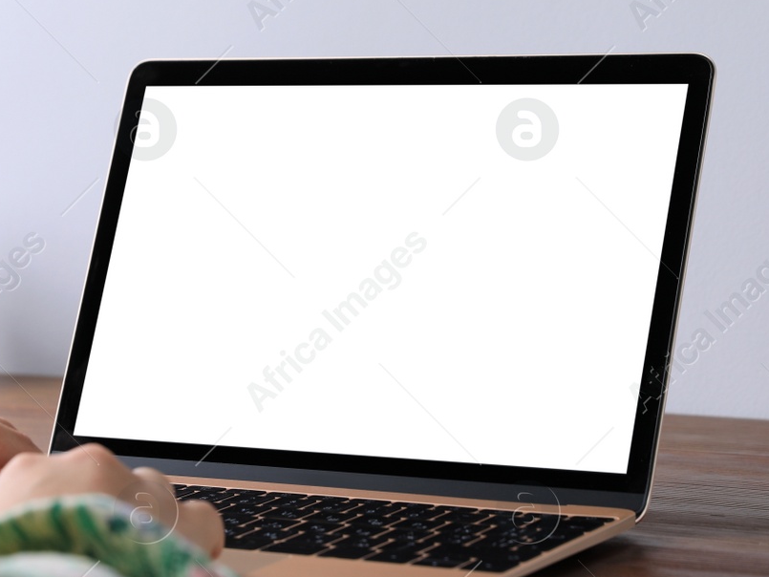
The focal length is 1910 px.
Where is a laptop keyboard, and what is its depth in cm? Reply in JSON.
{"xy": [388, 527], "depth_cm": 78.7}
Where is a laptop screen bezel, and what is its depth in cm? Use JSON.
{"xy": [382, 466], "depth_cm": 85.7}
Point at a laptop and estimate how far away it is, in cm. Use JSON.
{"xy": [391, 311], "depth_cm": 87.5}
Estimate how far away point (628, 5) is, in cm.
109.0
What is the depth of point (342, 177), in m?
0.90
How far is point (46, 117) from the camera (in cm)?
127.2
